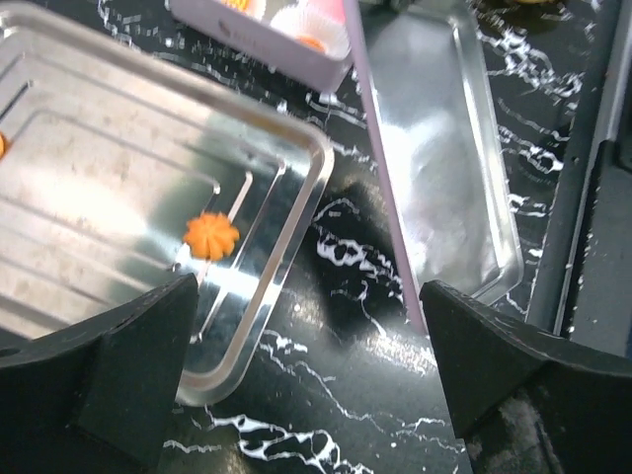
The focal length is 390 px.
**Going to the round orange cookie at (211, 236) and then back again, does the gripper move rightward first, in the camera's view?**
no

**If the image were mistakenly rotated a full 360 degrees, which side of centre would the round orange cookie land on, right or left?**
left

